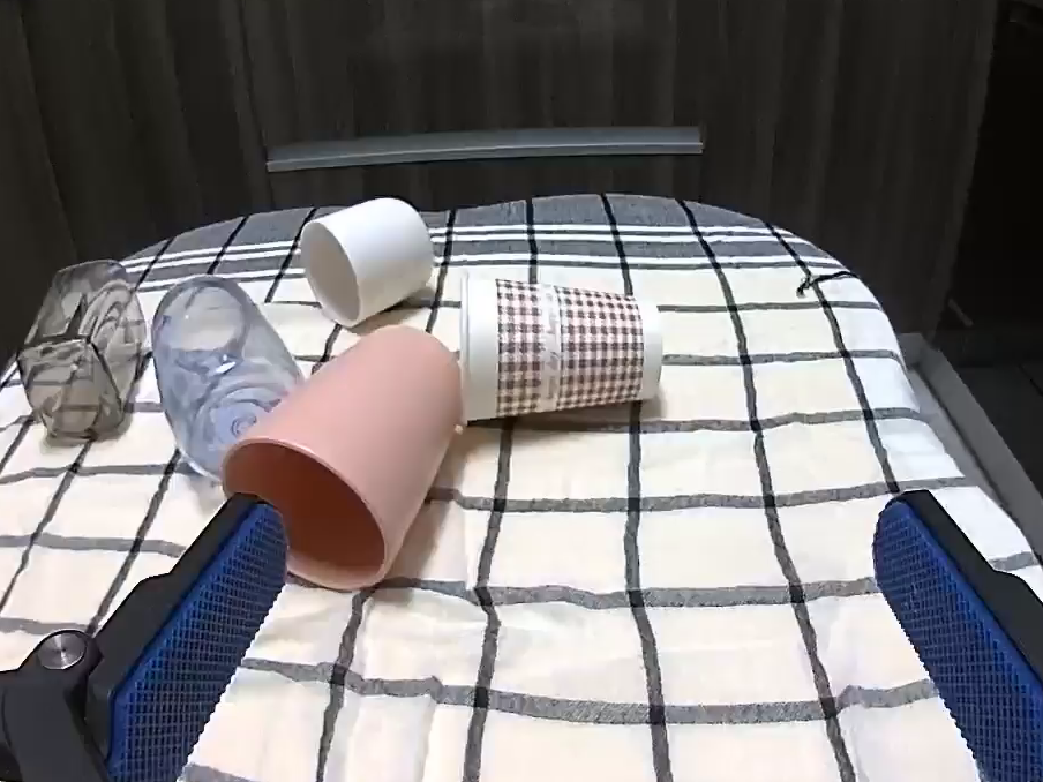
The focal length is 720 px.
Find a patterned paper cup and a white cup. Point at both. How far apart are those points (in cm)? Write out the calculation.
Patterned paper cup: pixel (540, 348), depth: about 31.3 cm
White cup: pixel (367, 255), depth: about 38.9 cm
Gap across the image: about 11.2 cm
Depth gap = 38.9 - 31.3 = 7.6 cm
Straight-line distance = sqrt(gap across the image^2 + depth gap^2) = sqrt(11.2^2 + 7.6^2) = 13.5 cm
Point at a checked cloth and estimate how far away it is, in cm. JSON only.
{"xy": [629, 734], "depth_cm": 20.0}
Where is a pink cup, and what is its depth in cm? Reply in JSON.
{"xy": [347, 458], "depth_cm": 22.9}
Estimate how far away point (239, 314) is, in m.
0.32
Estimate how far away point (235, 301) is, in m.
0.33
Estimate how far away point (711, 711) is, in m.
0.21
